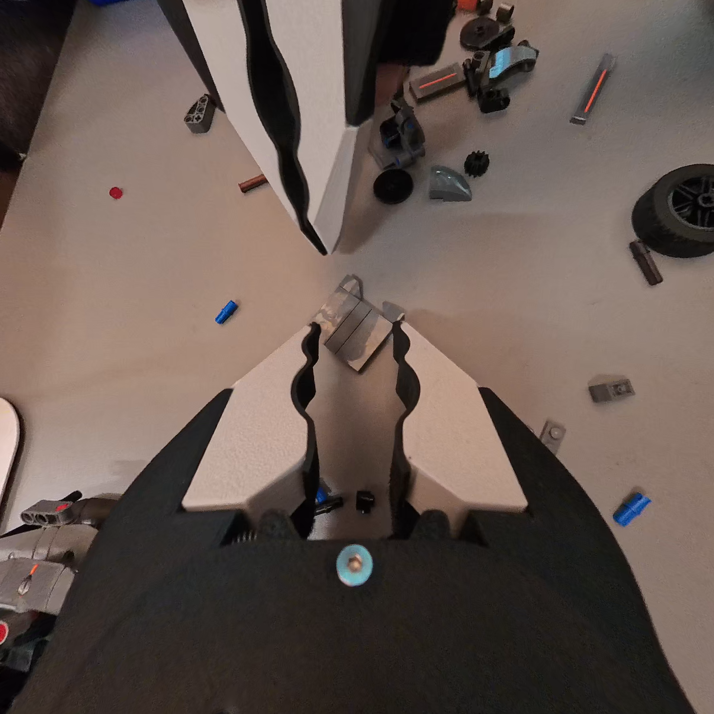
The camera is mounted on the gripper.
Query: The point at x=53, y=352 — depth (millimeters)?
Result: 198 mm.
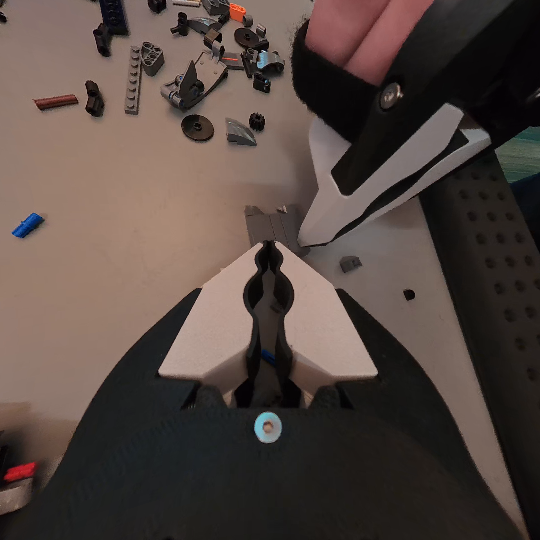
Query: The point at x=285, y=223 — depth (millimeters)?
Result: 171 mm.
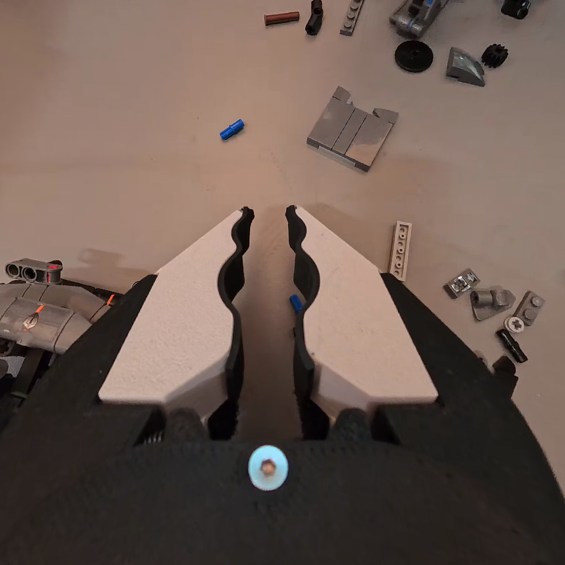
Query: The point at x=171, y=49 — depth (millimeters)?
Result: 194 mm.
